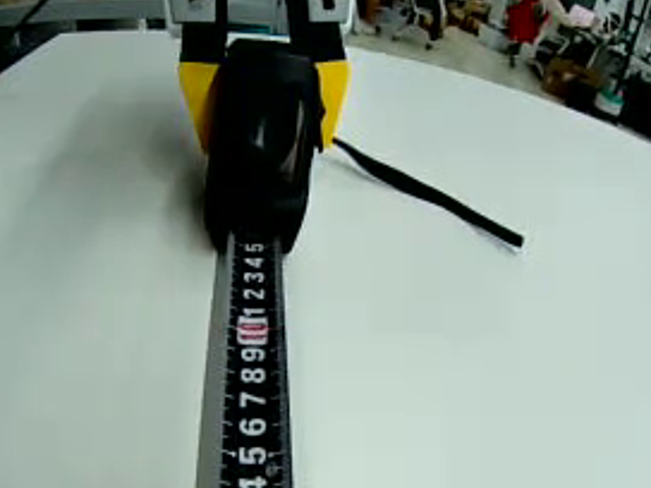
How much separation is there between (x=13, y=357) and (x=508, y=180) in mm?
349

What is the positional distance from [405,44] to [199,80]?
4505 millimetres

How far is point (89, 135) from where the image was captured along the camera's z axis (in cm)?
31.4

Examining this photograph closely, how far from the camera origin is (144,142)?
31.3 cm

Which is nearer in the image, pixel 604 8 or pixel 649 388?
pixel 649 388

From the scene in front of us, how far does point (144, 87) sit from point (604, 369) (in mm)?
390

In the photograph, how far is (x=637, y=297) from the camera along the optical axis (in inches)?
11.46

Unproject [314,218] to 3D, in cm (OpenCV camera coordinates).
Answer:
(-0.6, -1.3, 27.0)

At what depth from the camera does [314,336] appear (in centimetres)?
20.0

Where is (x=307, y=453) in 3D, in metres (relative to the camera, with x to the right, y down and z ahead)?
(-0.005, 0.068, 0.155)

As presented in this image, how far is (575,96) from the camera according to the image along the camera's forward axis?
4.302 metres

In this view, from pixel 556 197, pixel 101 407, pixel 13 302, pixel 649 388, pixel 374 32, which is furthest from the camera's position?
pixel 374 32

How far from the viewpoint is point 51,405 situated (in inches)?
5.78

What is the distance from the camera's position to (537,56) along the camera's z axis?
4.753m

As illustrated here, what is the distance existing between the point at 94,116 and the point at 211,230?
0.183 meters

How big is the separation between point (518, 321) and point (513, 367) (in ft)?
0.110

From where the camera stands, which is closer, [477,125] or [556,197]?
[556,197]

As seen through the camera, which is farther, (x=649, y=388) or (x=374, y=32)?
(x=374, y=32)

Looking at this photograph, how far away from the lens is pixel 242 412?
0.150 metres

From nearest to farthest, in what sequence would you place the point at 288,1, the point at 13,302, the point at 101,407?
the point at 101,407 → the point at 13,302 → the point at 288,1

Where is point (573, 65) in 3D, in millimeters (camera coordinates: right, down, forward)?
(2378, -1824, 4287)

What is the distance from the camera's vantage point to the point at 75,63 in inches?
17.66

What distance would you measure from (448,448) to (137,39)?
0.551 meters
